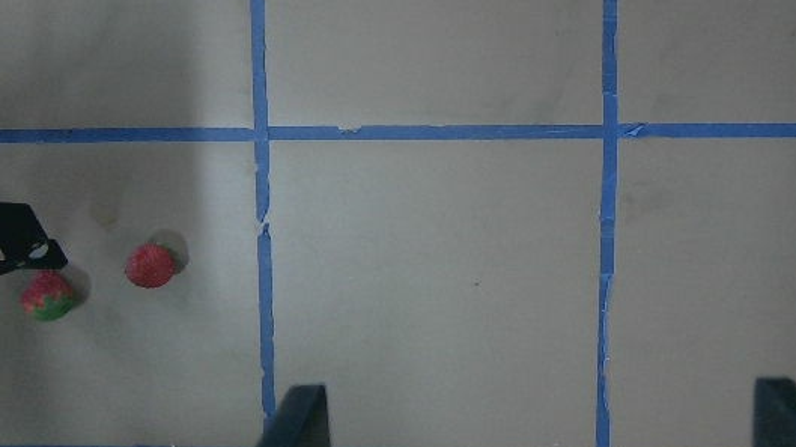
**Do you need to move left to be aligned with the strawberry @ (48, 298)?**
yes

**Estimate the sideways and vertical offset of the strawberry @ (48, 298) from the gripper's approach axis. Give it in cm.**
left 31.4 cm, down 7.9 cm

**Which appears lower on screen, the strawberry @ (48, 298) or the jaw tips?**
the jaw tips

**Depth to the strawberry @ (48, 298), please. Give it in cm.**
47.8 cm

